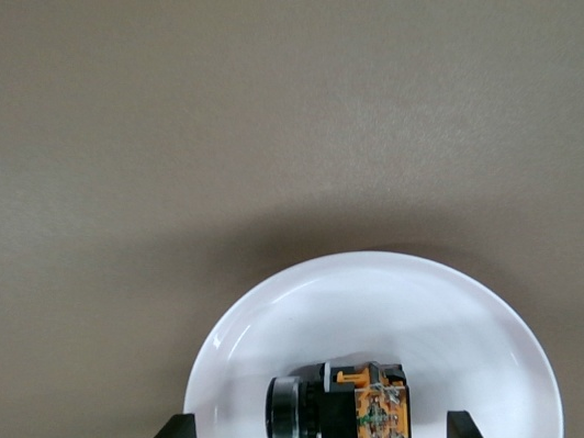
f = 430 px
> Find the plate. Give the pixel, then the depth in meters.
(435, 318), 0.211 m
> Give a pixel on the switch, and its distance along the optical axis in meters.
(338, 407), 0.196 m
